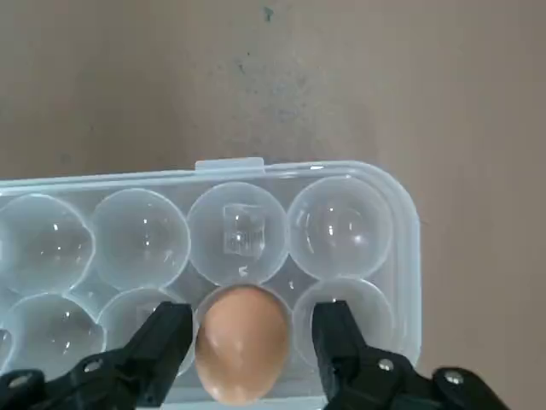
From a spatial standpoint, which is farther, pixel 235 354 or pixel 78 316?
pixel 78 316

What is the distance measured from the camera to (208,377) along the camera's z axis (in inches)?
5.57

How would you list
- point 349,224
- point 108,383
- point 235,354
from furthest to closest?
1. point 349,224
2. point 235,354
3. point 108,383

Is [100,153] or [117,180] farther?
[100,153]

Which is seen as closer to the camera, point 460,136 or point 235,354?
point 235,354

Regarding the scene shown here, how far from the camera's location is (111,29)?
0.177 metres

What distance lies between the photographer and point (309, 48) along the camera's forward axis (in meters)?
0.176

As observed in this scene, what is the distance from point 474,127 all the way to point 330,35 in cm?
9.2

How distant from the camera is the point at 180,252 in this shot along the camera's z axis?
163 mm

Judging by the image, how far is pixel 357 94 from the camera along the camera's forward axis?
177 mm

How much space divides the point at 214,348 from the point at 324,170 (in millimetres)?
92

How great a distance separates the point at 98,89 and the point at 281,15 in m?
0.107

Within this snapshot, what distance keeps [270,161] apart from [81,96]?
0.359ft

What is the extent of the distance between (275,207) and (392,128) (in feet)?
0.259

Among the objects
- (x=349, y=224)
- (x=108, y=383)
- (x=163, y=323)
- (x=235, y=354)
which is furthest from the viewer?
(x=349, y=224)

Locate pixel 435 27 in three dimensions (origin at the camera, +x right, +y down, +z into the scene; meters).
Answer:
(0.085, -0.096, 0.174)

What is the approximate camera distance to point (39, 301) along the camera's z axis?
0.540ft

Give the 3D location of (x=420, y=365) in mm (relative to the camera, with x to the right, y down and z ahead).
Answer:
(82, 89, 186)

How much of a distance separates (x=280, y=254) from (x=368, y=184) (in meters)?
0.053

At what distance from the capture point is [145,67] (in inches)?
7.00

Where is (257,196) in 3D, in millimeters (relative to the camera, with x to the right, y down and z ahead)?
(-9, -6, 157)

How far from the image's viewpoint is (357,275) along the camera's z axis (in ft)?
0.530

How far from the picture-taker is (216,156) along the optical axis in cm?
18.0
